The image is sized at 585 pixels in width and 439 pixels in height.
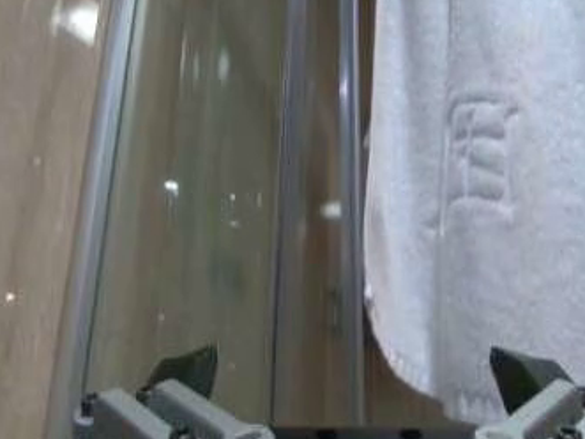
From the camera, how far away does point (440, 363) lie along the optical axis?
488 millimetres

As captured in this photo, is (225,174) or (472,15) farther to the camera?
(225,174)

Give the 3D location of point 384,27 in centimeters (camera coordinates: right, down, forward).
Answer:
(10.2, -16.0, 62.8)

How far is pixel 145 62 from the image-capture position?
99.9 centimetres

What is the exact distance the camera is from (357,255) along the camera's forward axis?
62.3 cm

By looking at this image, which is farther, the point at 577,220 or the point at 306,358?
the point at 306,358

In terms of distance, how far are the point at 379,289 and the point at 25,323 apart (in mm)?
534

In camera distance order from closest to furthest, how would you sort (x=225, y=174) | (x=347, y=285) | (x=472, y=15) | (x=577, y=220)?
(x=577, y=220)
(x=472, y=15)
(x=347, y=285)
(x=225, y=174)

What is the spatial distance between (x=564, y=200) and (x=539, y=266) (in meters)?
0.05

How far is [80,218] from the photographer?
0.91m

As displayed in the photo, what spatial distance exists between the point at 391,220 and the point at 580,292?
183 millimetres

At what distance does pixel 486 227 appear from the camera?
47.5 centimetres

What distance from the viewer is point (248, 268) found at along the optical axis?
780mm

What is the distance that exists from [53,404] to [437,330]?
562 millimetres

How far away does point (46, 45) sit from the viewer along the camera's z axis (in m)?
0.90

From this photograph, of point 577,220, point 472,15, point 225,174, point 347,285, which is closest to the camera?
point 577,220

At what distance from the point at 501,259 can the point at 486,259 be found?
11 millimetres

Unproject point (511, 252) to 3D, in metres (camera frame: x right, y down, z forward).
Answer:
(0.178, 0.020, 0.461)

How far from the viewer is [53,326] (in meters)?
0.85

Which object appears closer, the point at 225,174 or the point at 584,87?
the point at 584,87

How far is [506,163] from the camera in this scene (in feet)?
1.58

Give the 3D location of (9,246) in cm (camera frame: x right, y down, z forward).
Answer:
(-38.9, 2.7, 81.7)

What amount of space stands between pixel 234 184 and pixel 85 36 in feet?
1.12
